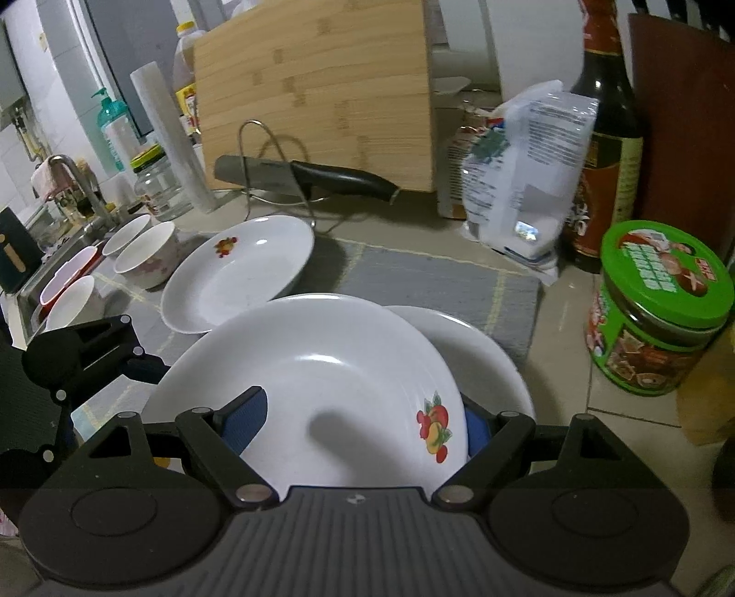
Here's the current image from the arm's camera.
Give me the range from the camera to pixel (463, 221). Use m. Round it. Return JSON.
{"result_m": 0.34}
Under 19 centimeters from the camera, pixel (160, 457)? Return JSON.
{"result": true}
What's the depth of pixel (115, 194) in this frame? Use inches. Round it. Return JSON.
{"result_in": 34}
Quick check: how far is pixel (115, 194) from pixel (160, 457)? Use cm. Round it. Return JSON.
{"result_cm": 114}
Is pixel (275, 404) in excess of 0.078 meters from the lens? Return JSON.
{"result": true}
